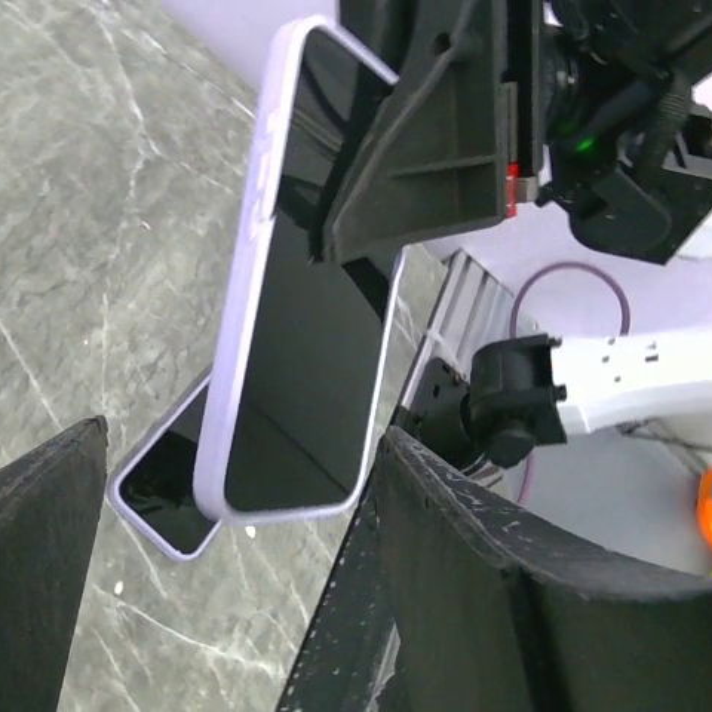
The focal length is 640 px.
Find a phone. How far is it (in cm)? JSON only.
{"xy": [306, 319], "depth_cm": 19.6}
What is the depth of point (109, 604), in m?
0.40
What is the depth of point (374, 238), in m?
0.21
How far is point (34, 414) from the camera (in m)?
0.42
